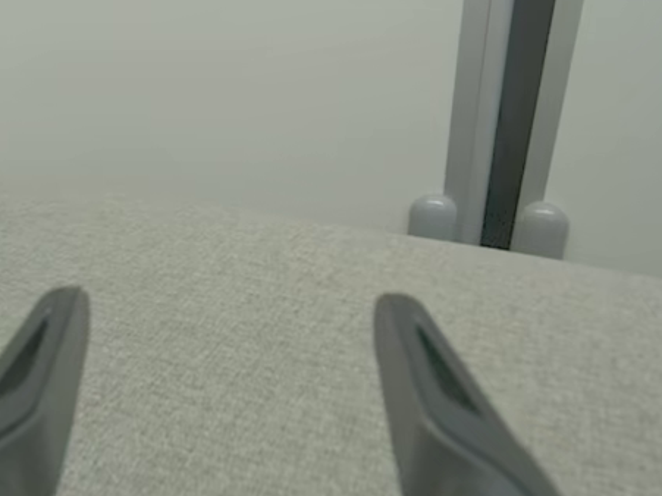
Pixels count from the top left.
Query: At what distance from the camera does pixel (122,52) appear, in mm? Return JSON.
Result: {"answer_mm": 642}
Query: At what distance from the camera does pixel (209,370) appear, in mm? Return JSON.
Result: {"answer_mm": 191}
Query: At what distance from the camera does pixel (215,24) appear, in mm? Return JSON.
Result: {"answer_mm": 609}
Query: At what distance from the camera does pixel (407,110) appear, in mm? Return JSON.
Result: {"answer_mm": 592}
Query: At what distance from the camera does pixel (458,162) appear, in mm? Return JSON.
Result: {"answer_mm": 600}
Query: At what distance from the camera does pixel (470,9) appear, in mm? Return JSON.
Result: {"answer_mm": 553}
